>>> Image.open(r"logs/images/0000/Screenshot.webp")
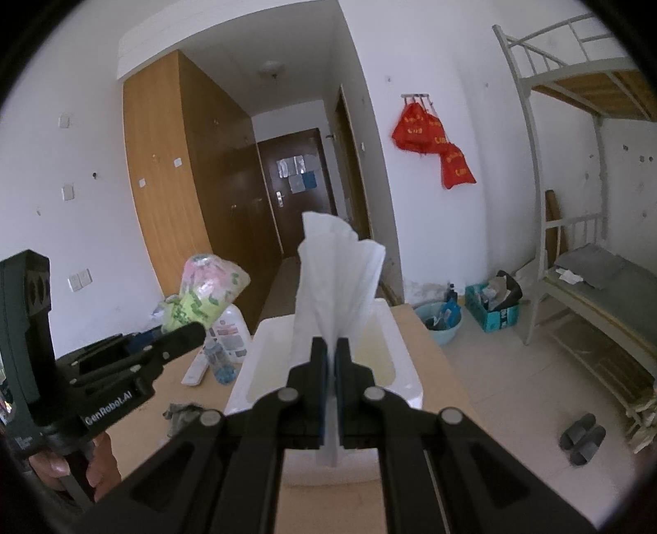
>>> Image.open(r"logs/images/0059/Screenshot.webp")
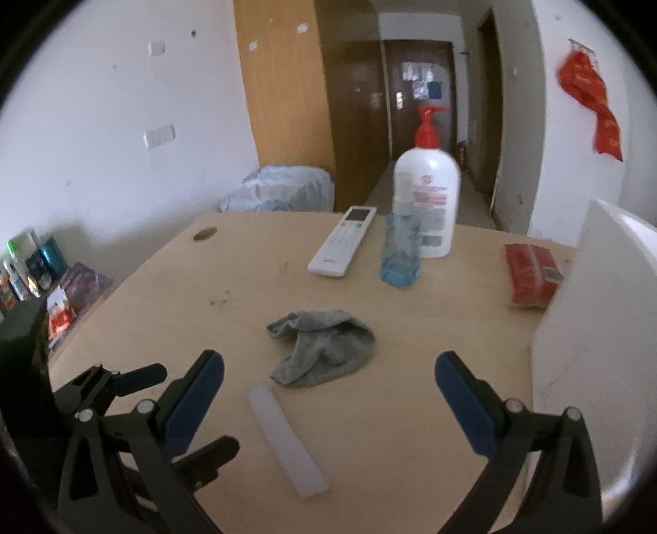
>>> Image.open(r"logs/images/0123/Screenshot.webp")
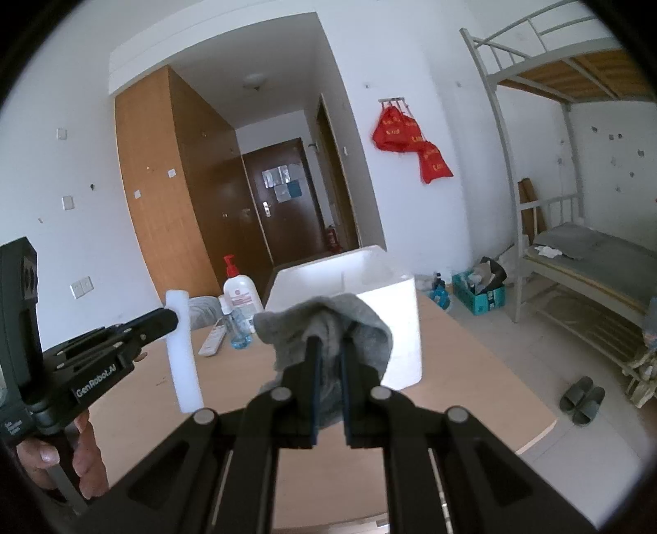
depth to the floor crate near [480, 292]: 152 cm.
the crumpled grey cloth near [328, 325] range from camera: 11 cm.
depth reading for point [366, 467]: 21 cm.
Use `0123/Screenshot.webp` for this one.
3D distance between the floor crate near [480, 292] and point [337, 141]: 177 cm.
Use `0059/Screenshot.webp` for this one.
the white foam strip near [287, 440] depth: 16 cm.
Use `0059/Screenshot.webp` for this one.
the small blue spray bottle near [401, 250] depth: 26 cm.
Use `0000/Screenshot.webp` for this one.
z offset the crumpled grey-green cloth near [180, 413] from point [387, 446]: 28 cm.
